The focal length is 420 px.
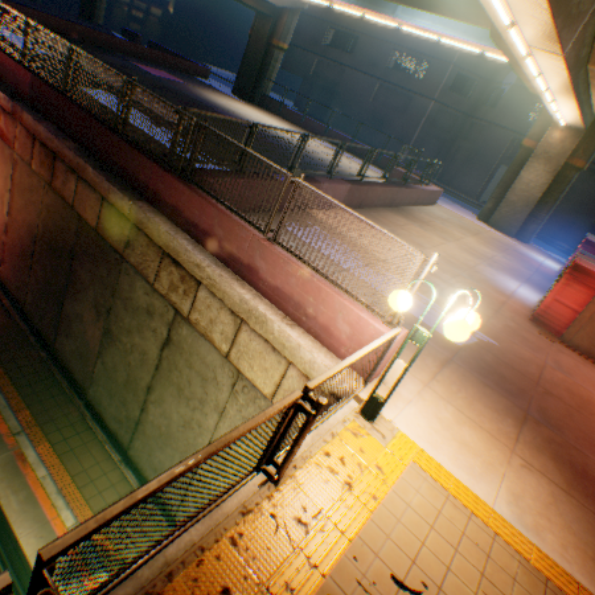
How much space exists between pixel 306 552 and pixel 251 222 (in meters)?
5.04

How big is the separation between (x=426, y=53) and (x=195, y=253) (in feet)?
119

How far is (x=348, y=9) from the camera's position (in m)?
23.3

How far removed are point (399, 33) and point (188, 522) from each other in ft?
138

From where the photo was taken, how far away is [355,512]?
4.70m

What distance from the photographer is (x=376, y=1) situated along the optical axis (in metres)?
21.5

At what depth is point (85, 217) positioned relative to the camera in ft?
33.0

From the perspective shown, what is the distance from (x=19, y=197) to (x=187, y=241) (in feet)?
25.1

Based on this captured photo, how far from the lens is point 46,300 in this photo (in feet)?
39.4

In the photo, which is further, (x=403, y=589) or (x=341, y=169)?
(x=341, y=169)

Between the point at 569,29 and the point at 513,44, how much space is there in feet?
5.68

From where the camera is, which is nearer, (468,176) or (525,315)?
(525,315)

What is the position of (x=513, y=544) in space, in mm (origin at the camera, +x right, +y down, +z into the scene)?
(2427, 2769, 5307)

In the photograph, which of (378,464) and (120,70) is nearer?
(378,464)

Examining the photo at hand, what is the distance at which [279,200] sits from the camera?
7.00 meters

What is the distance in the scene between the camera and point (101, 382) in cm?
1095

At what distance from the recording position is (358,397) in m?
6.44

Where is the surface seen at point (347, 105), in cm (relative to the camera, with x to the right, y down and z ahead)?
(468, -1872, 3985)

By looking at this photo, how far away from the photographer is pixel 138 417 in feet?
33.5

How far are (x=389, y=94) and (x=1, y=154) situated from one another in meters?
34.0

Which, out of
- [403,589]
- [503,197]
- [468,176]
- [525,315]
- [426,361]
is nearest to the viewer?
[403,589]

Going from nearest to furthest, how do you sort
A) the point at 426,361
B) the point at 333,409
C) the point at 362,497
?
the point at 362,497 → the point at 333,409 → the point at 426,361

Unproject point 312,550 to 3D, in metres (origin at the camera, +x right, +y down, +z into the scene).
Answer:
(0.11, 2.30, 4.14)
